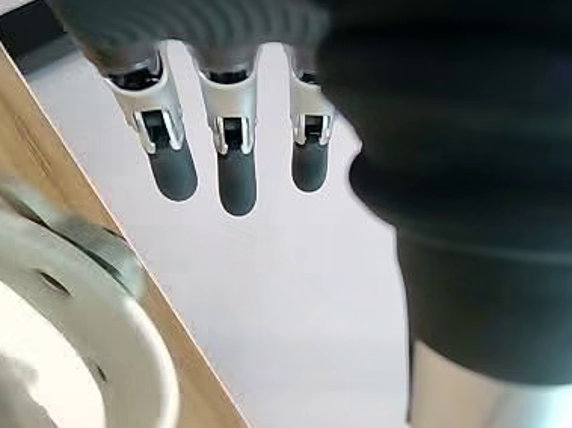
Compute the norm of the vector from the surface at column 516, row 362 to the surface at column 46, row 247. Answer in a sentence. The direct distance between the surface at column 516, row 362 and the surface at column 46, row 247 works out to 6.3cm.
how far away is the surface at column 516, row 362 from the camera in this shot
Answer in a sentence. The surface at column 516, row 362 appears at a camera distance of 6.0cm.
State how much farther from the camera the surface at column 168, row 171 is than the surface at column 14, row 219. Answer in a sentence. The depth of the surface at column 168, row 171 exceeds that of the surface at column 14, row 219 by 8.0cm.
